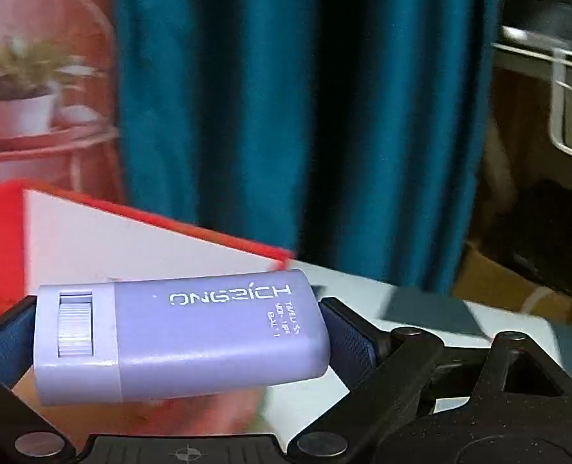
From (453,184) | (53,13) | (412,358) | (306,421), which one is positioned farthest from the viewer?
(53,13)

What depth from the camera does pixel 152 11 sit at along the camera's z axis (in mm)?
455

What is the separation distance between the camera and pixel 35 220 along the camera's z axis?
0.349 meters

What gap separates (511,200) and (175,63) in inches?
30.65

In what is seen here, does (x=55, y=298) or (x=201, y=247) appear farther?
(x=201, y=247)

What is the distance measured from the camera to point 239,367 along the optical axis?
4.49 inches

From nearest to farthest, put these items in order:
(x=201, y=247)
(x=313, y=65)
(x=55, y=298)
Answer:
(x=55, y=298)
(x=201, y=247)
(x=313, y=65)

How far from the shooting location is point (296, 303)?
0.128m

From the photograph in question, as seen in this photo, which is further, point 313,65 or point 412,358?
point 313,65

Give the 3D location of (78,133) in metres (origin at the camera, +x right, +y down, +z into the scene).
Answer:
(-0.465, -0.221, 1.003)

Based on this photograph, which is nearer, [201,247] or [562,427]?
[562,427]

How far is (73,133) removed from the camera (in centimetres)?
99.6

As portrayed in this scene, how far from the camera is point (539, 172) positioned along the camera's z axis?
38.73 inches

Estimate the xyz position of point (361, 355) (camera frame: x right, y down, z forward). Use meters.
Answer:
(0.018, 0.028, 0.107)

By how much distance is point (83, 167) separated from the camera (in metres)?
1.043

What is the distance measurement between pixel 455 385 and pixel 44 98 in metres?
1.050

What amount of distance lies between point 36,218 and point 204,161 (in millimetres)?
239

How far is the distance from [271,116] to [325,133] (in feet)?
0.242

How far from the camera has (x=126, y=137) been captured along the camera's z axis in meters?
0.541

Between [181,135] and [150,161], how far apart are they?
58 millimetres

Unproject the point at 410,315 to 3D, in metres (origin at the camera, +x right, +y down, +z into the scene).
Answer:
(0.125, 0.083, 0.464)

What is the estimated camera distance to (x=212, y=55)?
0.475 m

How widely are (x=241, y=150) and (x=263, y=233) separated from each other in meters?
0.104
